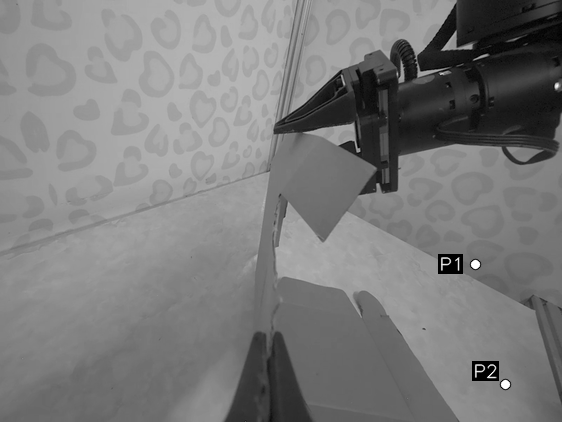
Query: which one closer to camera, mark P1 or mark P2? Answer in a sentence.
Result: The closer one is mark P2.
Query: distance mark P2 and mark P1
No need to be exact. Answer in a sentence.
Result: That's roughly 312 millimetres.
